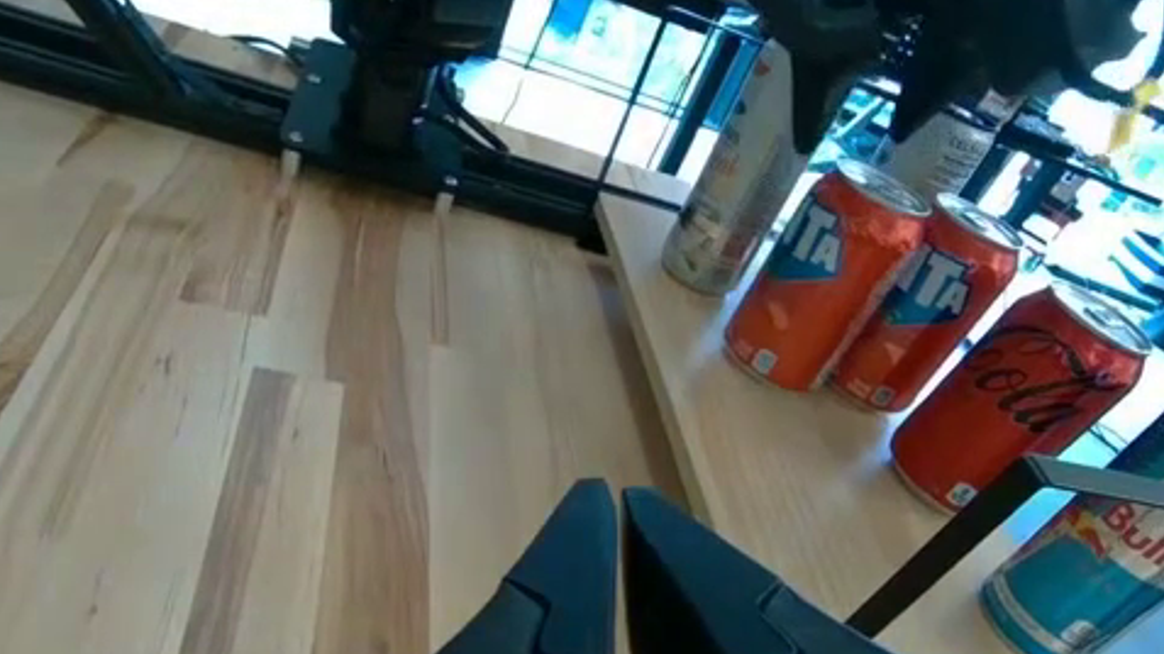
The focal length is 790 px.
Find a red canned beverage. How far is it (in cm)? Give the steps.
Pixel: (960, 272)
Edges: (874, 408), (988, 214)
Size in pixels = √((988 − 874)² + (408 − 214)²) = 225 px
Real size ≈ 12.3 cm
Distance = focal length × real size ÷ size in pixels = 790 × 12.3 ÷ 225 = 43.2 cm
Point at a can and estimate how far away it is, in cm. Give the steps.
Pixel: (850, 240)
Edges: (760, 374), (890, 179)
Size in pixels = √((890 − 760)² + (374 − 179)²) = 234 px
Real size ≈ 12.4 cm
Distance = focal length × real size ÷ size in pixels = 790 × 12.4 ÷ 234 = 41.9 cm
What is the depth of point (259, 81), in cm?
58.6
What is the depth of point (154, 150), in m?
0.498
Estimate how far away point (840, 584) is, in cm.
35.2
